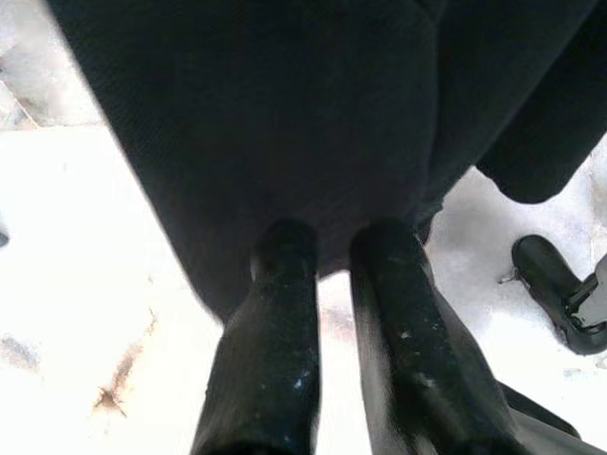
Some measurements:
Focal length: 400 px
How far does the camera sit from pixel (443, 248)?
25.8 inches

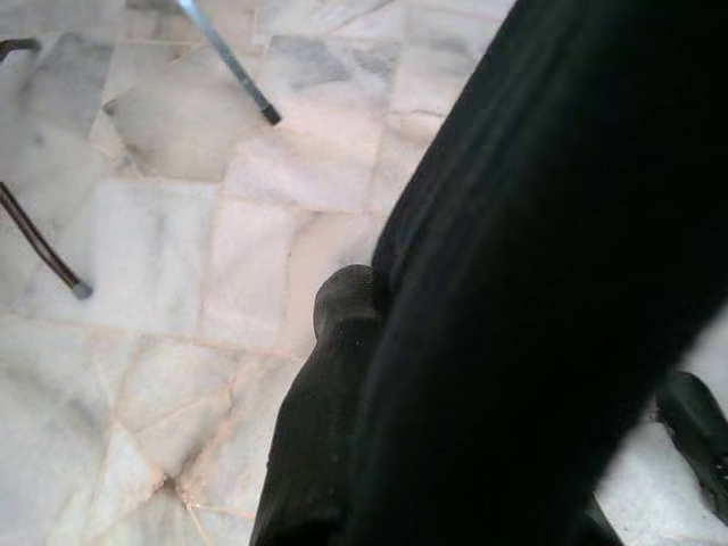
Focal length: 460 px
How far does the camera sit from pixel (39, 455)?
29.7 inches

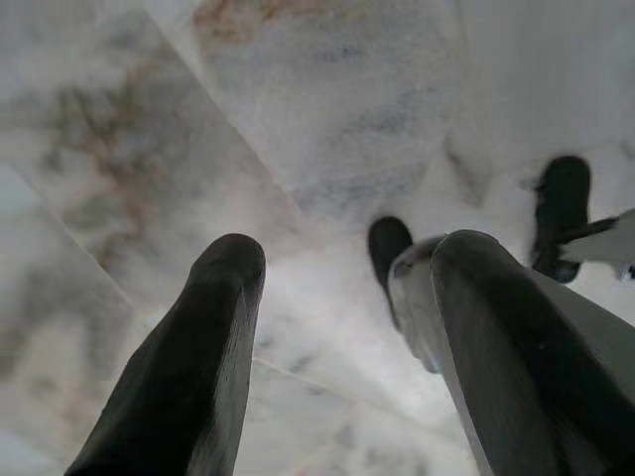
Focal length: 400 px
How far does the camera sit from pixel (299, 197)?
24.0 inches

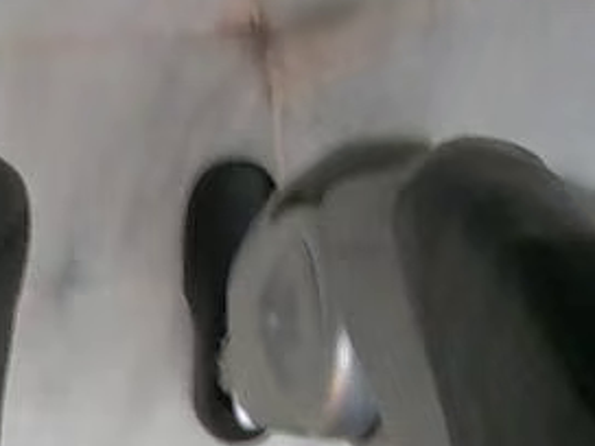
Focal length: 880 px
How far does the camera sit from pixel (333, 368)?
13.0 inches

